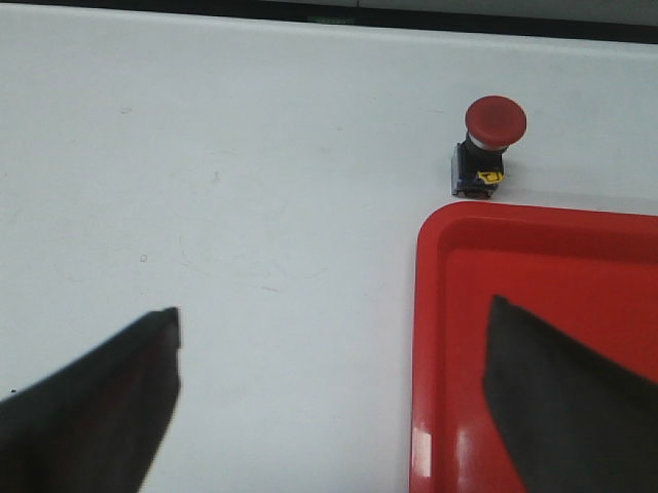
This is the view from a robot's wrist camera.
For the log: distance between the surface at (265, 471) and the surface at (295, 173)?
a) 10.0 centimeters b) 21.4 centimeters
b) 21.4 centimeters
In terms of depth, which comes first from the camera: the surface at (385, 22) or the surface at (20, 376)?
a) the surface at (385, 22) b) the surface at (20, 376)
b) the surface at (20, 376)
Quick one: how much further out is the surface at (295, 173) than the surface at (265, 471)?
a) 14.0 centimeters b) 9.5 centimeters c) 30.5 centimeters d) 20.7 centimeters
b) 9.5 centimeters
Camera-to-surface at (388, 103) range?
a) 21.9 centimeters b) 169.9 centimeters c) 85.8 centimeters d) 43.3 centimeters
d) 43.3 centimeters
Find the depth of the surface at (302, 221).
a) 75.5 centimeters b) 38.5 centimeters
b) 38.5 centimeters
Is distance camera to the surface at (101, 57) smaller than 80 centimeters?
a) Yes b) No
a) Yes
